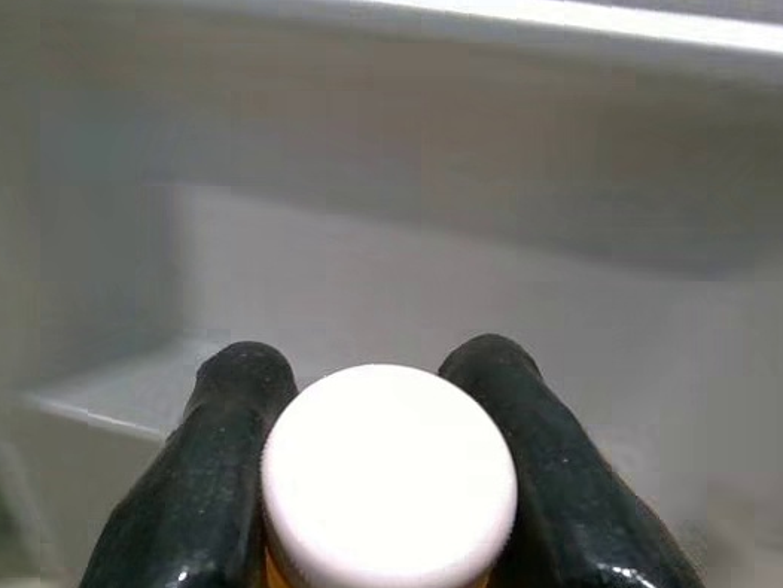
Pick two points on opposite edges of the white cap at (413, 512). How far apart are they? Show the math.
Real size ~ 2.8 cm
Opposite edges: (267, 439), (498, 555)
Size in the image = sqrt((498 - 267)**2 + (555 - 439)**2) = 258 px
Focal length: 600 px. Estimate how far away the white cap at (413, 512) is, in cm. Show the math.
Depth = focal length * real size / size in the image = 600 * 2.8 / 258 = 6.5 cm
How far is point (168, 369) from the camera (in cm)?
31.4
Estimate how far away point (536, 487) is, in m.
0.063
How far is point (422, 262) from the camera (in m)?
0.254
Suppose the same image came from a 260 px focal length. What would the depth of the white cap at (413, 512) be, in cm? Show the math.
Depth = focal length * real size / size in the image = 260 * 2.8 / 258 = 2.8 cm
